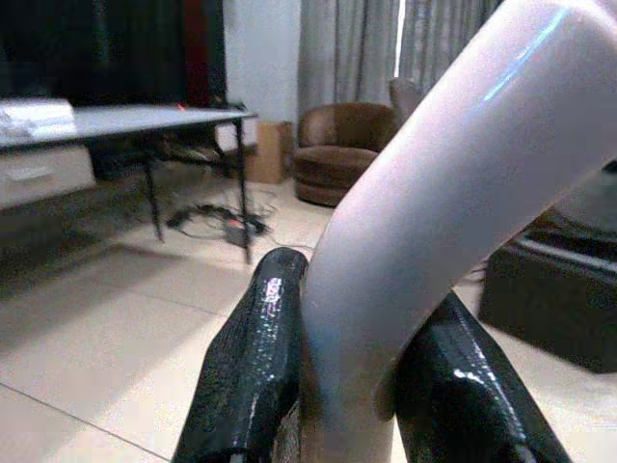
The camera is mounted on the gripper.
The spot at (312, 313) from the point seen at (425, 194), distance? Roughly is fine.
~3 cm.
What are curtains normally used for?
Covering windows and blocking light.
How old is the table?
Can't tell from the photo.
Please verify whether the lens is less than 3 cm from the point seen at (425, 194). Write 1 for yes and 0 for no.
0
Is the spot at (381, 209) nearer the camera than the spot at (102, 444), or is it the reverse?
The spot at (381, 209).
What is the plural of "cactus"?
Cacti or cactuses.
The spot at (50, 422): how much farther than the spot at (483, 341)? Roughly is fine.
~85 cm.
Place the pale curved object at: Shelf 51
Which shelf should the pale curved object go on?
It should go on shelf 51.
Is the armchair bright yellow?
No, the armchair is brown.
